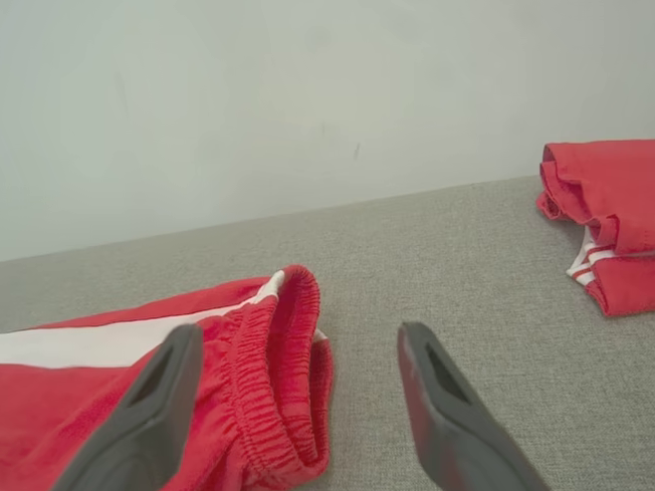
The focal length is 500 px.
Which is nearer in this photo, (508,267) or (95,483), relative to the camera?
(95,483)

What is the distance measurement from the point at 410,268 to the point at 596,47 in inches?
13.57

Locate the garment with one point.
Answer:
(76, 428)

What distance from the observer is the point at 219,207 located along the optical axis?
64.6 cm

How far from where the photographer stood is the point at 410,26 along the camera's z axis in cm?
51.4

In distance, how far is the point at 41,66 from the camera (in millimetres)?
592

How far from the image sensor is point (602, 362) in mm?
220

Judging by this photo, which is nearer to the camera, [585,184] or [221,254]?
[585,184]

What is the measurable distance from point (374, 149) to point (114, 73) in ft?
1.034

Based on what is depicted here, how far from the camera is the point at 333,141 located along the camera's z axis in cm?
58.4

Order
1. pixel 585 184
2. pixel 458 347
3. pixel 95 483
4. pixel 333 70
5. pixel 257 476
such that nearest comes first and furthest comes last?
pixel 95 483
pixel 257 476
pixel 458 347
pixel 585 184
pixel 333 70

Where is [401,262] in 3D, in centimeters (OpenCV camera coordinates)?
(4.9, 1.2, 32.9)

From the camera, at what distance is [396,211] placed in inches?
16.14

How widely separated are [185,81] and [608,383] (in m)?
0.522

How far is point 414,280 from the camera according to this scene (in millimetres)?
305

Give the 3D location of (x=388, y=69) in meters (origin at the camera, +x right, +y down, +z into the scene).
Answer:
(0.064, -0.184, 0.537)

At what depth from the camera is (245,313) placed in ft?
0.729

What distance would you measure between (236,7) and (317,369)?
1.435ft
